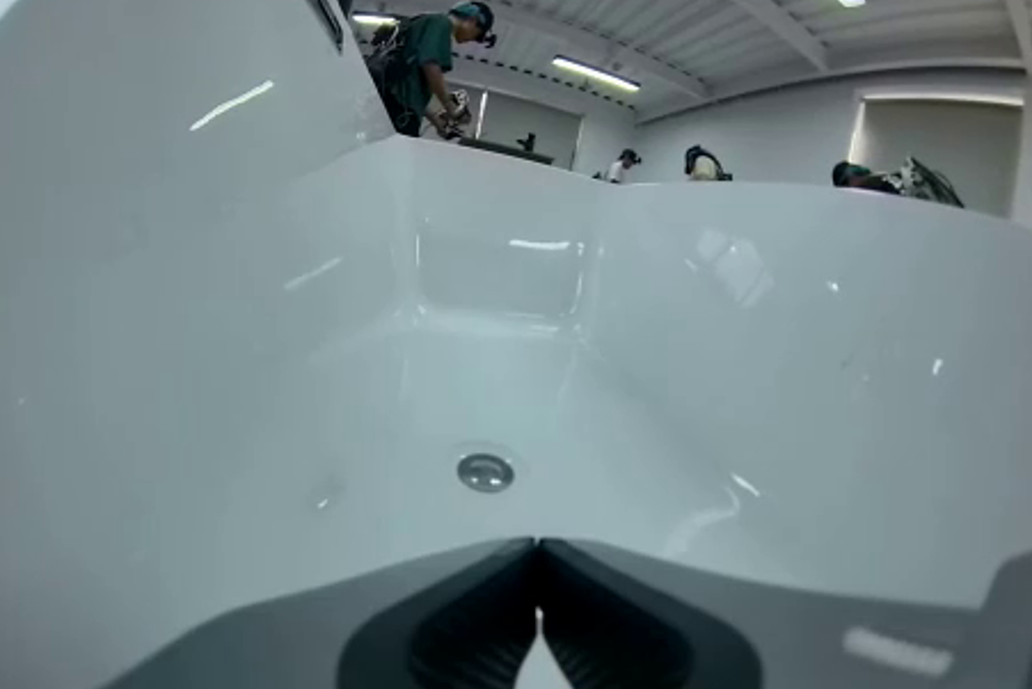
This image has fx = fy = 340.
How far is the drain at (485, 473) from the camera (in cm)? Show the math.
Real size ≈ 6.5 cm
Edges: (458, 464), (510, 481)
Size in the image = sqrt((510 - 458)^2 + (481 - 464)^2) = 55 px
Distance from the camera = focal length * real size / size in the image = 340 * 6.5 / 55 = 40.2 cm
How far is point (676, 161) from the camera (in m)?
4.42
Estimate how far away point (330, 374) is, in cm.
48.8
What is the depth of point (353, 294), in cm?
60.3
